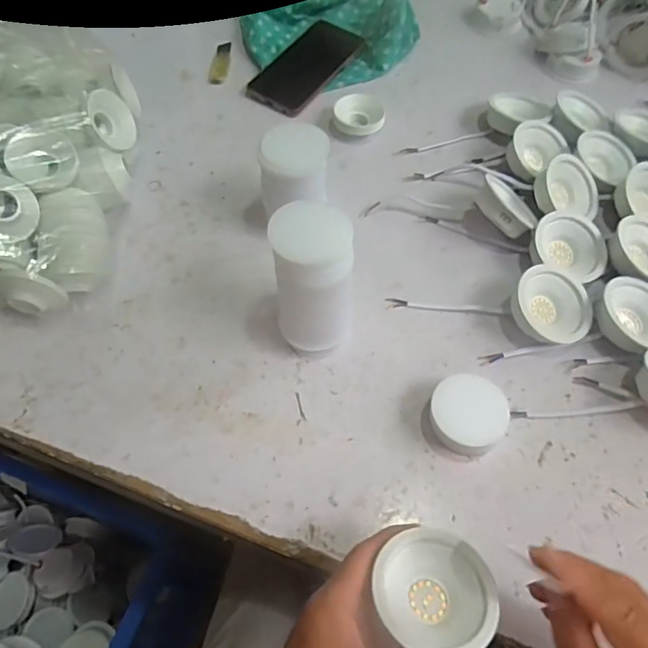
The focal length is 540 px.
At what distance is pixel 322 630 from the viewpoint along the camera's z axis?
294mm

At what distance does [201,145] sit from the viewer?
1.979ft

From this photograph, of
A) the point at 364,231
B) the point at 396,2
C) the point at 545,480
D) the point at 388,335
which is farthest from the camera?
the point at 396,2

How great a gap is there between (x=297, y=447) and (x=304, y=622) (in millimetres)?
145

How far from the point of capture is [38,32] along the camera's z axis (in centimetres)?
54.0

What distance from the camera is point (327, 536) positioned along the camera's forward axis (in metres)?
0.394

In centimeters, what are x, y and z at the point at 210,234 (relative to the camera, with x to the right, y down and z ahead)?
(-11.3, -9.0, 54.0)

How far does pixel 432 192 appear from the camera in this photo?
22.29 inches

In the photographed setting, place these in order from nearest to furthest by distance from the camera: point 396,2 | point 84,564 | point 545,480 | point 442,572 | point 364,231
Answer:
1. point 442,572
2. point 545,480
3. point 364,231
4. point 396,2
5. point 84,564

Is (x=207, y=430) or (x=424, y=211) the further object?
(x=424, y=211)

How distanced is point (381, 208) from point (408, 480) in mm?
274

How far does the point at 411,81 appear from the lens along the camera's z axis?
669 mm

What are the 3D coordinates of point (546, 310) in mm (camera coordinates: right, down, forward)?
(199, -12, 484)

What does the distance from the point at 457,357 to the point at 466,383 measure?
0.051m

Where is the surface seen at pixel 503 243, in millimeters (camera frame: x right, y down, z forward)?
(177, -80, 533)

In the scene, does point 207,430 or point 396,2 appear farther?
point 396,2

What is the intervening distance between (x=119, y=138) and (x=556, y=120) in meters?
0.464

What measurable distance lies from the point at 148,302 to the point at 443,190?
1.045ft

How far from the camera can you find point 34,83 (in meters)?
0.531

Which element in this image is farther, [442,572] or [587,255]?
[587,255]

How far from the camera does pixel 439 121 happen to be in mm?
634

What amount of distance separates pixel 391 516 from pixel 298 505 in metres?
0.069

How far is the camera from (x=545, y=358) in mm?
471
